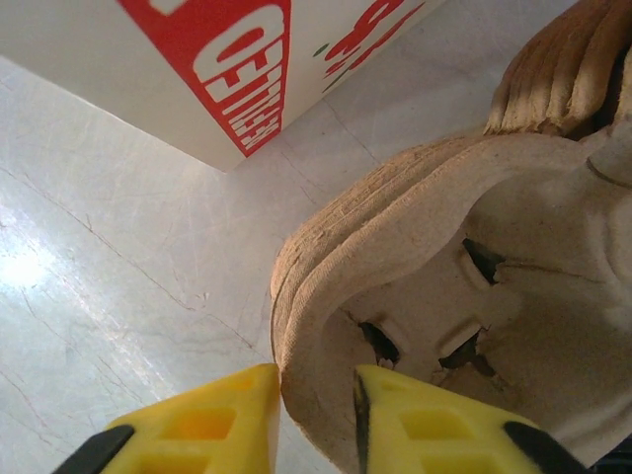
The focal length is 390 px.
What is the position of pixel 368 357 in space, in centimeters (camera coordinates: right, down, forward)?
(1.9, 4.0, 13.1)

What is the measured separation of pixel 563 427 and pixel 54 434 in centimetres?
22.6

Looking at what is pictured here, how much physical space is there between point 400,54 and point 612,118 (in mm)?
111

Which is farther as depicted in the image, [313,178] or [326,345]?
[313,178]

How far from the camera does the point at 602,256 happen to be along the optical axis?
10.5 centimetres

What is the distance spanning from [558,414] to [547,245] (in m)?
0.054

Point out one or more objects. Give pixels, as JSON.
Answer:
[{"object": "stacked pulp carriers", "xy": [444, 247]}]

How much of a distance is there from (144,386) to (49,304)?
6.1 cm

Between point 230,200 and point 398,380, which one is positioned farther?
point 230,200

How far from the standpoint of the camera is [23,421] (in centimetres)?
19.3

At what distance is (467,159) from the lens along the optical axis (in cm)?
9.0

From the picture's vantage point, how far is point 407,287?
0.140 metres

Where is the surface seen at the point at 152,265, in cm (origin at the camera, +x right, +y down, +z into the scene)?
(-7.8, 1.3, 18.9)

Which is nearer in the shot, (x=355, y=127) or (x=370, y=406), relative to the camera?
(x=370, y=406)

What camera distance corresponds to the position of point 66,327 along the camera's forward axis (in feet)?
0.620

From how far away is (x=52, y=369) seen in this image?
0.627 ft

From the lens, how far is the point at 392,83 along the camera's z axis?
18.8 centimetres

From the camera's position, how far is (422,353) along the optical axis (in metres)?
0.145
